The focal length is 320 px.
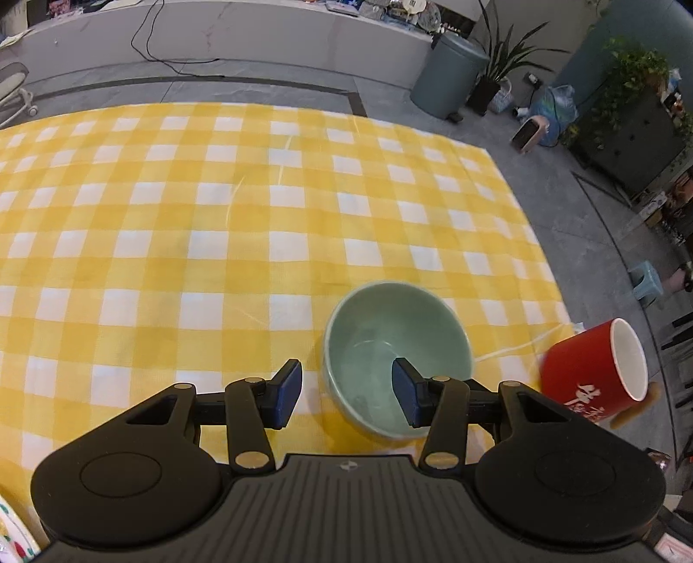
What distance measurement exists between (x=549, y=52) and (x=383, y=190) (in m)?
2.066

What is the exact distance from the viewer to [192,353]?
187mm

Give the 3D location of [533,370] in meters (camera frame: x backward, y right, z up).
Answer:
(-0.264, 0.178, -0.077)

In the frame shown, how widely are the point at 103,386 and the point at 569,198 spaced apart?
196.6cm

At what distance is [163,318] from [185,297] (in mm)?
22

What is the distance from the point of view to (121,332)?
176 mm

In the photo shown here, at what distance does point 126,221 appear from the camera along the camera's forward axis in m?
0.212

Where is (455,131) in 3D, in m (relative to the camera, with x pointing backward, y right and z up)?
(-1.295, 0.497, 0.727)

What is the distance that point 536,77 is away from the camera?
1501 millimetres

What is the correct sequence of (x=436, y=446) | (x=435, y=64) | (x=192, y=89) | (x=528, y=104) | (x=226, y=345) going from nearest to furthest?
(x=436, y=446), (x=226, y=345), (x=192, y=89), (x=435, y=64), (x=528, y=104)

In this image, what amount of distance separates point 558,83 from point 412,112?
130.9 centimetres

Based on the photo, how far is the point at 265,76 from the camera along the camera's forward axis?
108.8cm

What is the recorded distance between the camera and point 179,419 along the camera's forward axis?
72 mm

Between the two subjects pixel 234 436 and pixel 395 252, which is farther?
pixel 395 252

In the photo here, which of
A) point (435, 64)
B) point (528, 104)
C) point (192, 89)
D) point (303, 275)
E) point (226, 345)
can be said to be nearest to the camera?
point (226, 345)

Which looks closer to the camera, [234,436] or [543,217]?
[234,436]

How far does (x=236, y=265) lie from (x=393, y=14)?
1552 mm

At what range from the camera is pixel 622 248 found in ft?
4.850

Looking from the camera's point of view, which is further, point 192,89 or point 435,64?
point 435,64

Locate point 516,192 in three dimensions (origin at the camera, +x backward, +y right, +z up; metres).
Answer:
(-1.210, 0.729, 0.421)

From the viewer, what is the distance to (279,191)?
27.2 centimetres

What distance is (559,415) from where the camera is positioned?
0.069 meters

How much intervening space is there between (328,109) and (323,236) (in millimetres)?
1023
